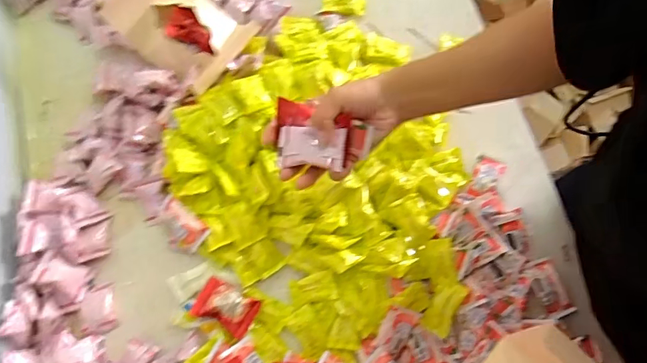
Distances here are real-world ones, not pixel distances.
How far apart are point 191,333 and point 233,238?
4.92 inches

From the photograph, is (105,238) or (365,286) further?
(105,238)

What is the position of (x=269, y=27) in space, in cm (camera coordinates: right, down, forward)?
(-7.8, -22.6, 69.7)

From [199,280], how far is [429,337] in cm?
29.7

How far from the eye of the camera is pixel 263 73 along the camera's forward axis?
2.087 ft

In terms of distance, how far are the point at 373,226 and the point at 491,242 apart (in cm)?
14.9

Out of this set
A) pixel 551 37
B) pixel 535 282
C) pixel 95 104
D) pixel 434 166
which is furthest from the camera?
pixel 95 104

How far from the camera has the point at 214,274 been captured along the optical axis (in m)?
0.574

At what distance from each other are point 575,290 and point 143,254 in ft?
1.864

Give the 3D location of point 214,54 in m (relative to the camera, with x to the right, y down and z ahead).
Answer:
(-0.149, -0.176, 0.660)

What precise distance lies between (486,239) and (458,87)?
0.702ft

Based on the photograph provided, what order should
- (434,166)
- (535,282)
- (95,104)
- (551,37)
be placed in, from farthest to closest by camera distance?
(95,104), (434,166), (535,282), (551,37)

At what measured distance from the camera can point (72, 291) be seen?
1.929 ft

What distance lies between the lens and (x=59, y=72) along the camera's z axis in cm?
75.1

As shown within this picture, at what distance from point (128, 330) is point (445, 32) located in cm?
61.4

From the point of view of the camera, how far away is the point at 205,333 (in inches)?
21.73

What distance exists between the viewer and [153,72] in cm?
65.4

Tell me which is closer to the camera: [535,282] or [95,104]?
[535,282]

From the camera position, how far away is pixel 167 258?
62.2cm

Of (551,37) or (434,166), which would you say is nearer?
(551,37)

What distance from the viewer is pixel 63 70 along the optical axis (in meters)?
0.748

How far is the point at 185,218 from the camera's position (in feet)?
1.935

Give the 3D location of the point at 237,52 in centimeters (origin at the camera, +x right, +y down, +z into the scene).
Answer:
(-11.9, -17.9, 66.3)
